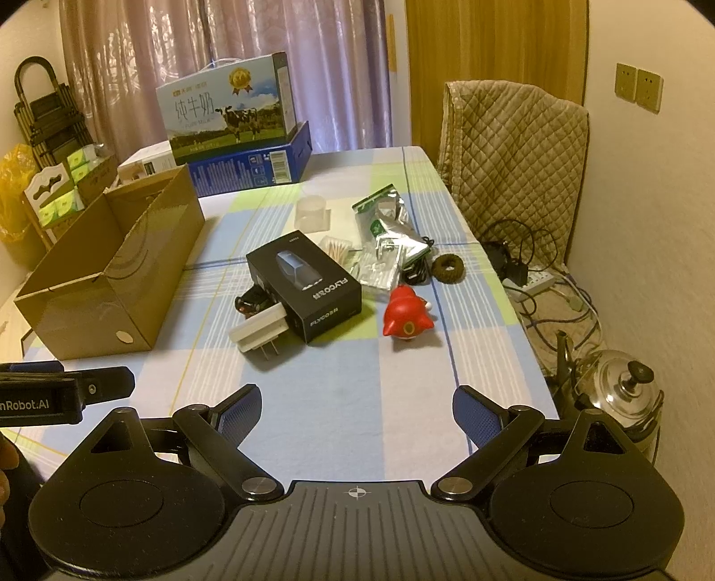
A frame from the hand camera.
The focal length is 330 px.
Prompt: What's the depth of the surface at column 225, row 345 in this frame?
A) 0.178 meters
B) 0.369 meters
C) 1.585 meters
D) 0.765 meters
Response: B

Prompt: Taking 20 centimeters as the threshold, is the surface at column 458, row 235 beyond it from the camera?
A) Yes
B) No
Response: A

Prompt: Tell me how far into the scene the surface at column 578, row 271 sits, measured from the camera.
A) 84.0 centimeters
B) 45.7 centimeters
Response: A

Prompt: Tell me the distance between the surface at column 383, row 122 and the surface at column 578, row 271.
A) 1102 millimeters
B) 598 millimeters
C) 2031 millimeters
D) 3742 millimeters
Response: A

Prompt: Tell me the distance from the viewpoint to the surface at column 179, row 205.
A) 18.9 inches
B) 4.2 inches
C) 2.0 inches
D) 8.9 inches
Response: A

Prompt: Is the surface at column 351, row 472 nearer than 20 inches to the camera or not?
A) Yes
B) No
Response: A

